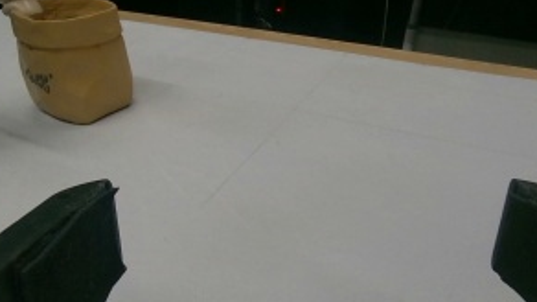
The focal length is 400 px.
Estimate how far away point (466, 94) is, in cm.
35.3
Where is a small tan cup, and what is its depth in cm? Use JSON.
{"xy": [74, 65], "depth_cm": 27.9}
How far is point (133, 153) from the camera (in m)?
0.272
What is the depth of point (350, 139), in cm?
29.0
